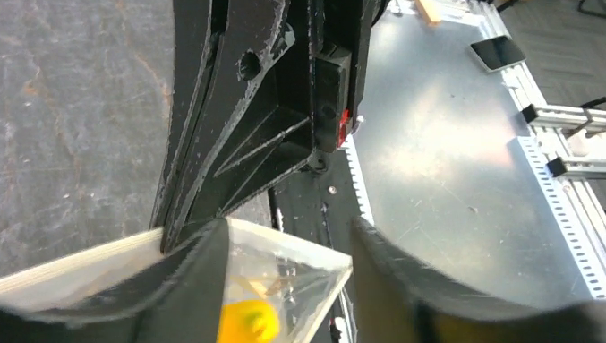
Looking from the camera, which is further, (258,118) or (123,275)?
(258,118)

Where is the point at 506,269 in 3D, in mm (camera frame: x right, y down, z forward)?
(283, 136, 542)

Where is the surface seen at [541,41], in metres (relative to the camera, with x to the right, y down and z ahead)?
(1.534, -0.833, 2.513)

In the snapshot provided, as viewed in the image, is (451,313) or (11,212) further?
(11,212)

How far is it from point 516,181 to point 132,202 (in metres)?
0.58

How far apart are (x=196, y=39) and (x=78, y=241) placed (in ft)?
1.07

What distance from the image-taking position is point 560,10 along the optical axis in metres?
2.85

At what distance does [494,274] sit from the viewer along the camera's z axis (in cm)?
53.0

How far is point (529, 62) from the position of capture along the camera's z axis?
2.33 m

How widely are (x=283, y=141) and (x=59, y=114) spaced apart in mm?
373

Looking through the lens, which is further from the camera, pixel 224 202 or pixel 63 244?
pixel 63 244

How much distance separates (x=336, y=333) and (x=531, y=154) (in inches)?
19.32

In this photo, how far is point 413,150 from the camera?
1.932 ft

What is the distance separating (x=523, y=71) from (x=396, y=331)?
34.29 inches

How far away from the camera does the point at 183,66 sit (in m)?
0.14

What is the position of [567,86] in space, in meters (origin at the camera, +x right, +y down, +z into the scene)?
(1.592, -0.511, 2.352)

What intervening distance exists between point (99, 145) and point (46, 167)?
0.06 meters

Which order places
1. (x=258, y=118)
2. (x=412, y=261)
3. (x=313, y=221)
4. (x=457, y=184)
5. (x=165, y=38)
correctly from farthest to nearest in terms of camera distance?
(x=457, y=184), (x=165, y=38), (x=313, y=221), (x=258, y=118), (x=412, y=261)

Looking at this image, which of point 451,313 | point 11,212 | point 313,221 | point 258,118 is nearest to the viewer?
point 451,313

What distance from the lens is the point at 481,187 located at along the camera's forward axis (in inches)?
23.64

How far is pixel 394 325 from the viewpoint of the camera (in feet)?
0.27

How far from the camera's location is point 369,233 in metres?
0.12

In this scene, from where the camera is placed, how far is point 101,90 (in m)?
0.46
